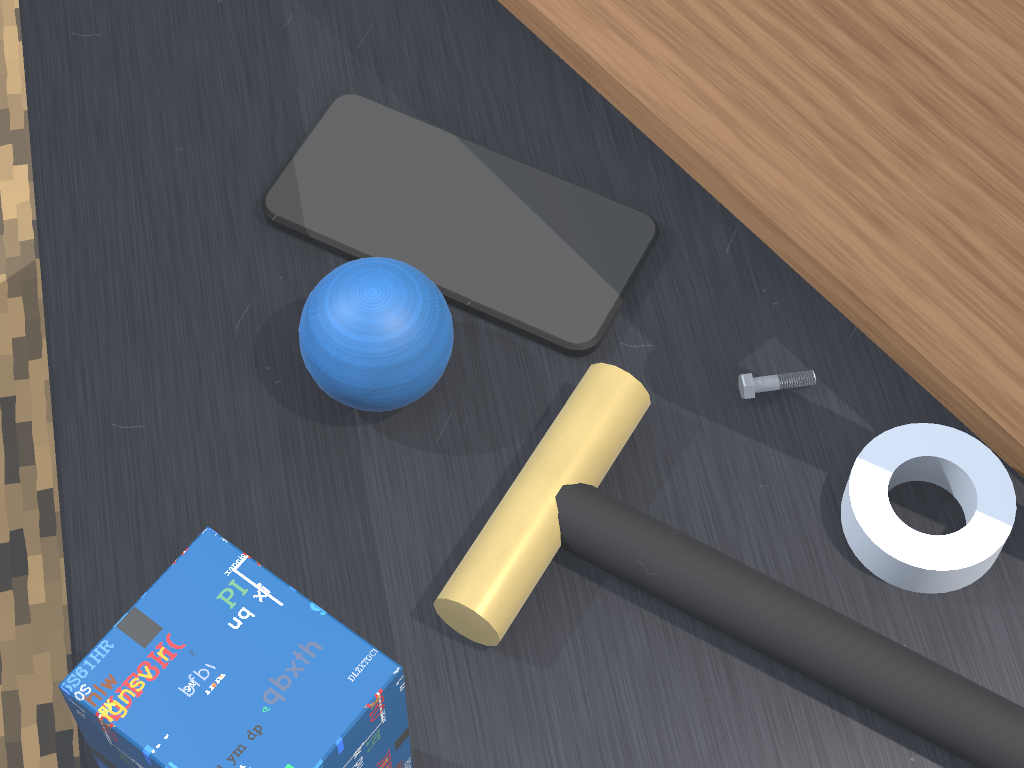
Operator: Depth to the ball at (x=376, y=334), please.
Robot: 66.9 cm
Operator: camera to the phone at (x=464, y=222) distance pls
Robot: 74.9 cm
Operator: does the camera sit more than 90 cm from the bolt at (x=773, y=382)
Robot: no
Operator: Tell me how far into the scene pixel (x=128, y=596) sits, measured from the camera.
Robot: 67.3 cm
